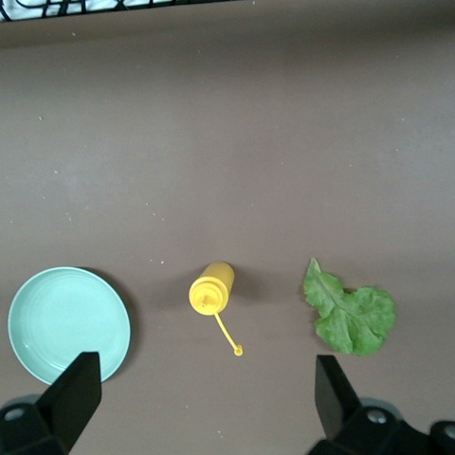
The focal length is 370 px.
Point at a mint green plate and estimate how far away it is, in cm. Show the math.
Position in the image: (67, 313)
Edge pixels: (9, 328), (129, 321)
Size in pixels = √((129 - 9)² + (328 - 321)²) = 120 px
Actual size ≈ 19.5 cm
Distance from the camera = focal length · actual size / size in pixels = 370 · 19.5 / 120 = 60.1 cm
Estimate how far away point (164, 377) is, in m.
0.60
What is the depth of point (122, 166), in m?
0.58
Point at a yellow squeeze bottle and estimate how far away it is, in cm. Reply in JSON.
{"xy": [210, 289], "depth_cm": 43.5}
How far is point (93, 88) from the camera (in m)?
0.57
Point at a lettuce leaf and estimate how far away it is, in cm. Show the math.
Position in the image: (354, 322)
Edge pixels: (305, 295), (387, 333)
Size in pixels = √((387 - 305)² + (333 - 295)²) = 90 px
Actual size ≈ 14.0 cm
Distance from the camera = focal length · actual size / size in pixels = 370 · 14.0 / 90 = 57.6 cm
